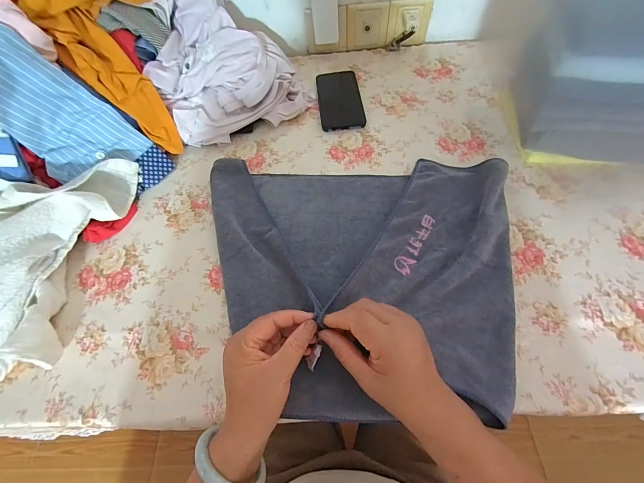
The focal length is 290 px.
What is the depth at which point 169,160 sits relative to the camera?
49.6cm

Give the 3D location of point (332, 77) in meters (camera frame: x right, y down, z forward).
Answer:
(0.021, -0.324, 0.573)

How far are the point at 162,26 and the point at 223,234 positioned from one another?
0.411m

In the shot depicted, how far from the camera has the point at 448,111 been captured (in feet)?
1.707

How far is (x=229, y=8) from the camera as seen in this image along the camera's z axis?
0.577 metres

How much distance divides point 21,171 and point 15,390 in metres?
0.288

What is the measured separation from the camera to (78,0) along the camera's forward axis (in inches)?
16.13

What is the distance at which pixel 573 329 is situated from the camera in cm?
33.4

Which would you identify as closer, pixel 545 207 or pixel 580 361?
pixel 580 361

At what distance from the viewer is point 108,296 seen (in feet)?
1.286

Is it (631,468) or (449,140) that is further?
(631,468)

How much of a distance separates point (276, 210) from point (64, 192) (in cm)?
28.4

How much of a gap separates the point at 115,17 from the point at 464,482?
74.2 cm

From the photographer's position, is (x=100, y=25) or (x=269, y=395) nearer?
(x=269, y=395)

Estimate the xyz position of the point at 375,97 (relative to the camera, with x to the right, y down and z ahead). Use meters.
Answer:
(0.102, -0.275, 0.553)

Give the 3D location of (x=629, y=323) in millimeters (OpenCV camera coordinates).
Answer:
(352, 94, 332)

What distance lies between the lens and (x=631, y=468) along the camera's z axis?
1.017 meters

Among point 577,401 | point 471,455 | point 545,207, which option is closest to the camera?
point 471,455

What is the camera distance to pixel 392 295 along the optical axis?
348mm

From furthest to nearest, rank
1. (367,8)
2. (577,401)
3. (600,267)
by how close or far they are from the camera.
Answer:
(367,8)
(600,267)
(577,401)

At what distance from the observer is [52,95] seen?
0.393 meters

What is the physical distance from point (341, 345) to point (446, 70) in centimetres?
58.1

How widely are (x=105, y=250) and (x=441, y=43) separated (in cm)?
75.4
